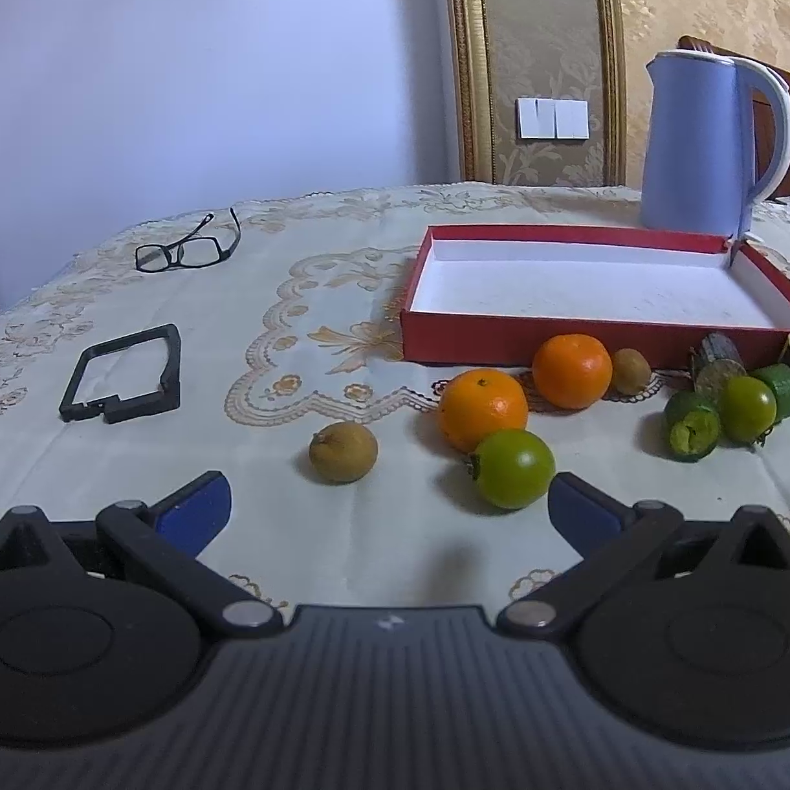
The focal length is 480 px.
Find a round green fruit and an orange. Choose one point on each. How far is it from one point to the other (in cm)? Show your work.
Round green fruit: at (513, 464), depth ≈ 18.3 cm
Orange: at (481, 402), depth ≈ 21.2 cm
Difference in the image plane ≈ 2.3 cm
Depth difference = 21.2 - 18.3 = 2.9 cm
Total distance = √(difference in the image plane² + depth difference²) = √(2.3² + 2.9²) = 3.7 cm
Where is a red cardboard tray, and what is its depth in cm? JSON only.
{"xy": [488, 292], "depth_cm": 37.4}
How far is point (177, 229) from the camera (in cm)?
67.7
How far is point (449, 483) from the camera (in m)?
0.21
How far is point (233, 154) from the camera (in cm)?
93.4
